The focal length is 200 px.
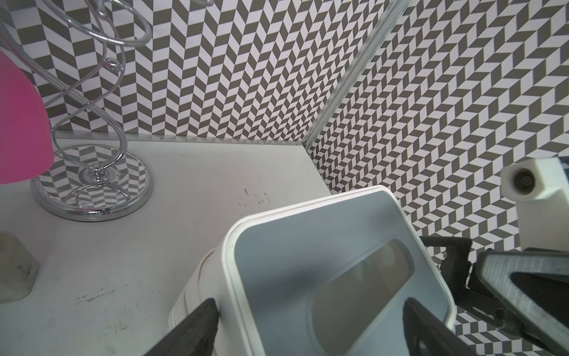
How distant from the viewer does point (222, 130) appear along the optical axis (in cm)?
60.4

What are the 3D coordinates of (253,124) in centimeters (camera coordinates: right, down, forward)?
(-9.2, -15.5, 64.0)

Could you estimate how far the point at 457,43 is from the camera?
45.3cm

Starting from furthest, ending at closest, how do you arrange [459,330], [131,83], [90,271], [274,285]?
1. [459,330]
2. [131,83]
3. [90,271]
4. [274,285]

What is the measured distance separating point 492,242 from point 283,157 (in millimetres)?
597

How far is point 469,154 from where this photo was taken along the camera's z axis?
453 millimetres

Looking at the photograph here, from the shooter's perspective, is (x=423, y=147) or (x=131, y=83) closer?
(x=131, y=83)

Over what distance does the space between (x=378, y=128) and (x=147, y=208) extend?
0.633 metres

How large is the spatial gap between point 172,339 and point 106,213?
0.387 metres

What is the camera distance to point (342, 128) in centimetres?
71.0

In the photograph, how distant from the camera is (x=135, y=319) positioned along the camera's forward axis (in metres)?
0.299

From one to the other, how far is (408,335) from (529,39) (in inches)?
23.91

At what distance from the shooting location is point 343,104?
69.8cm

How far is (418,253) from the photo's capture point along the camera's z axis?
0.175 meters

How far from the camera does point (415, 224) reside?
1.821 feet

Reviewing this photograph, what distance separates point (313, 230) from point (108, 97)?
0.496 m

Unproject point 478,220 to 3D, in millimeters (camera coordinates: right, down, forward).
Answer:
(472, 95, 449)

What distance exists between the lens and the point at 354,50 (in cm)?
59.9

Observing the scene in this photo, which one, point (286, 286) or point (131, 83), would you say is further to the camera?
point (131, 83)

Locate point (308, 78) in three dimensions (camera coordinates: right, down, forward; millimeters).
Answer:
(75, -276, 602)

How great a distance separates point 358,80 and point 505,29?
0.331m

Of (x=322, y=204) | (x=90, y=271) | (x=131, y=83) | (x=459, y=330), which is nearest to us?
(x=322, y=204)

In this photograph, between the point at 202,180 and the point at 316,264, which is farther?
the point at 202,180
